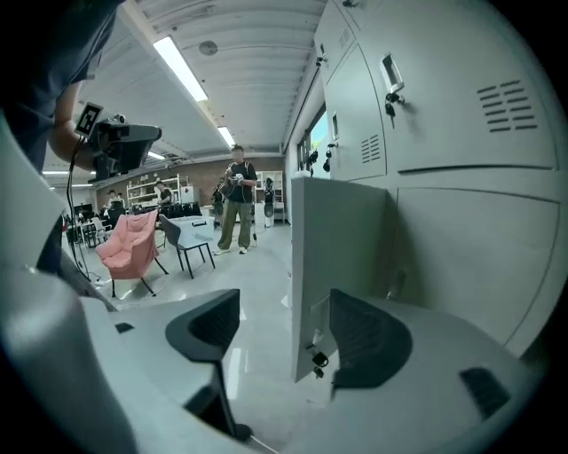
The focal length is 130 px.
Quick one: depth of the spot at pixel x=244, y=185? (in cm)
198.3 cm from the camera.
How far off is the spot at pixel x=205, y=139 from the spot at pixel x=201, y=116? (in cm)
I get 120.9 cm.
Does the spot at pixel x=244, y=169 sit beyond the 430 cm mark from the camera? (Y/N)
N
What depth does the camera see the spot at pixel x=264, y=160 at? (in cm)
444.5 cm, roughly.
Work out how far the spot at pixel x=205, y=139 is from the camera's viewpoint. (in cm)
About 326.4 cm.
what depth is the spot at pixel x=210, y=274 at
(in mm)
Roughly 1518 mm from the viewpoint.
